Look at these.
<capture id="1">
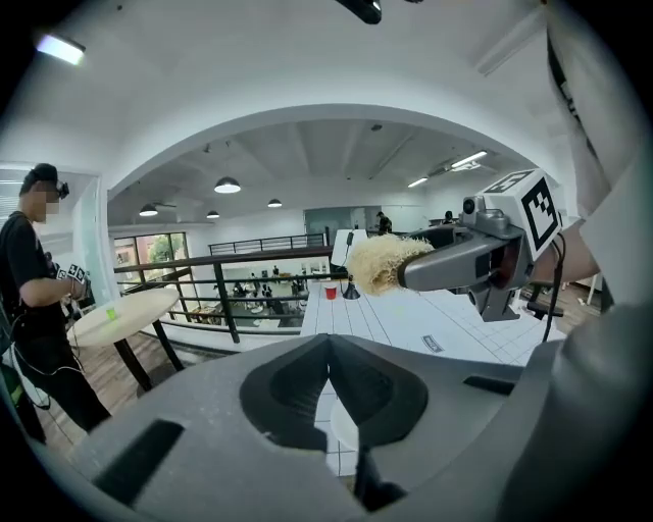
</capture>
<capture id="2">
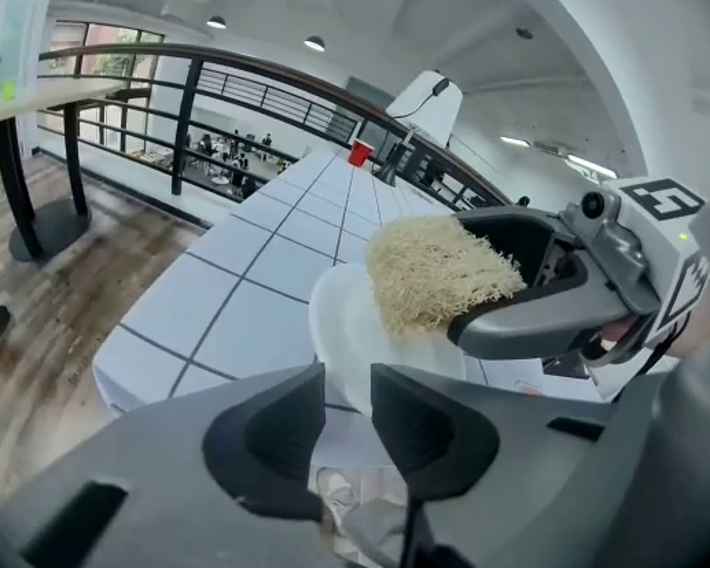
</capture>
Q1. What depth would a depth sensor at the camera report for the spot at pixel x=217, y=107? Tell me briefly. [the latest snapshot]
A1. Depth: 14 ft.

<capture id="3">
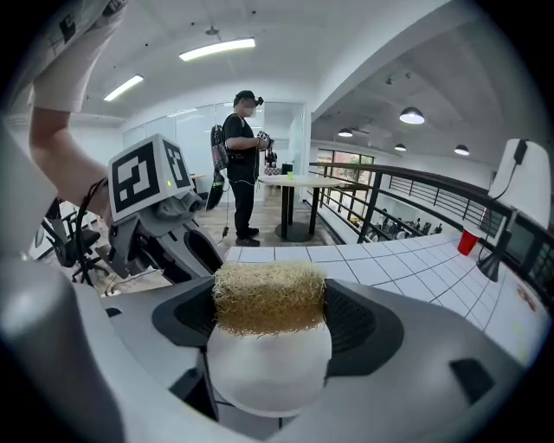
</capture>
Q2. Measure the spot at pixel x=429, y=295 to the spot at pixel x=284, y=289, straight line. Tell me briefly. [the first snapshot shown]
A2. Looks like 22 ft.

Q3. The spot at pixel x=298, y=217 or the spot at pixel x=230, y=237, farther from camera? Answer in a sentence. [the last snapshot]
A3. The spot at pixel x=298, y=217 is the more distant one.

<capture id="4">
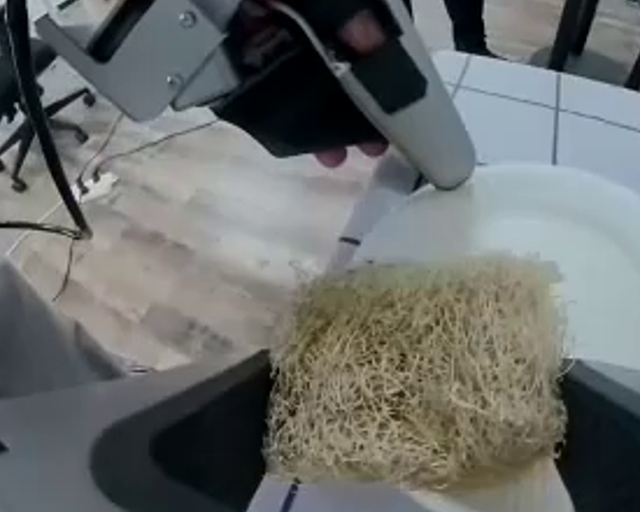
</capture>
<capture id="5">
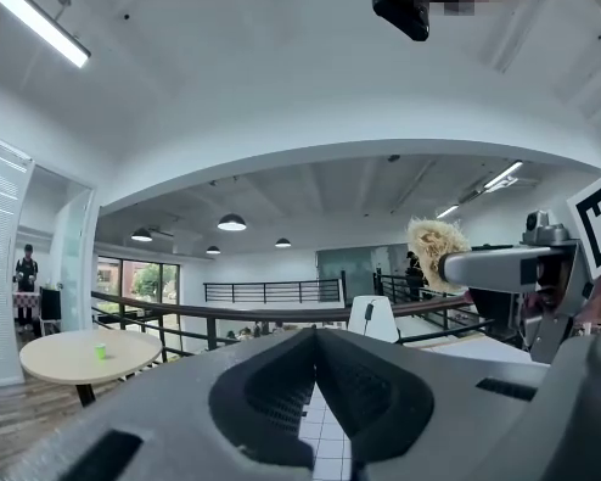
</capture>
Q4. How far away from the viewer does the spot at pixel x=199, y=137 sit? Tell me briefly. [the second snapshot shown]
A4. About 17 ft.

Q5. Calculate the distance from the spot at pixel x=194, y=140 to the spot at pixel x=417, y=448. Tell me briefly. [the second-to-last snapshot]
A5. ~5 ft

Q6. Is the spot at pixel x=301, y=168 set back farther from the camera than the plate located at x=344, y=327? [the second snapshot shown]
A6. Yep.

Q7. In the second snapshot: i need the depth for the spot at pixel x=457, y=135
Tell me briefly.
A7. Maybe 17 ft.

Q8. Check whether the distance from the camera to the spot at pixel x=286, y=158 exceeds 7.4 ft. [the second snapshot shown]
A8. Nope.

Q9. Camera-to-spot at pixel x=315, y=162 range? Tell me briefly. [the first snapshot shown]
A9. Roughly 16 ft from the viewpoint.

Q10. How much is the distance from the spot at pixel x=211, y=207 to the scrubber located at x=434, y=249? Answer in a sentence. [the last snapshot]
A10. That's roughly 20 ft.

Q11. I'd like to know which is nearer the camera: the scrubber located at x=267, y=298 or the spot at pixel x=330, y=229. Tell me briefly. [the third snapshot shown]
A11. The scrubber located at x=267, y=298, by the look of it.

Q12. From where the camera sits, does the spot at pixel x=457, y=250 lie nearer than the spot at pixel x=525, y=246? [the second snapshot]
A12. Yep.

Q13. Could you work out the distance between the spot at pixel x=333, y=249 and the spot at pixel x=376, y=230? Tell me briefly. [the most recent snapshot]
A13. Somewhere around 6 ft.

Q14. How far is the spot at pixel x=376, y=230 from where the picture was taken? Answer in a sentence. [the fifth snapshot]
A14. It's about 22 ft away.

